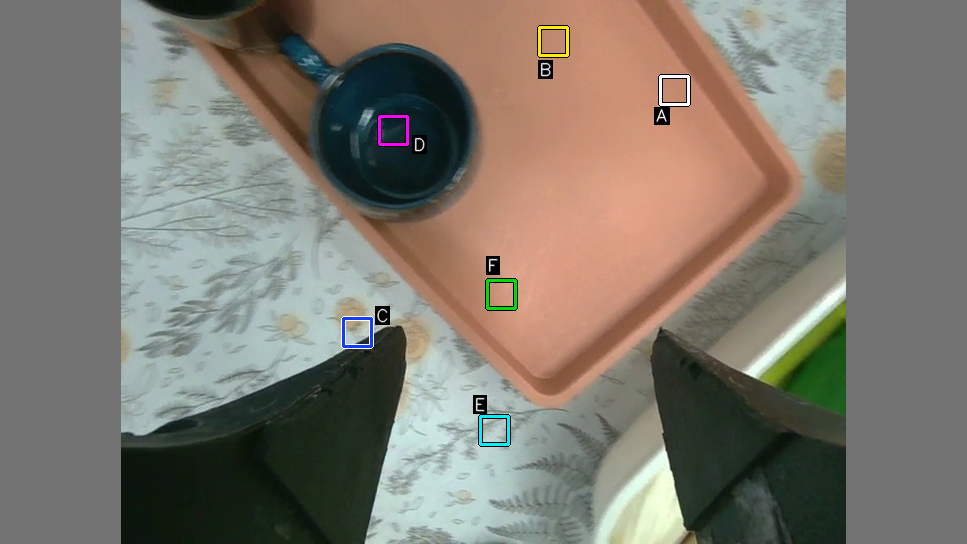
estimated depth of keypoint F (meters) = 0.308
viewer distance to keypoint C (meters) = 0.320
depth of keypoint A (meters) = 0.303
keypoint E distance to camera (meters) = 0.333
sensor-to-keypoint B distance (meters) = 0.296
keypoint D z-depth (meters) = 0.292
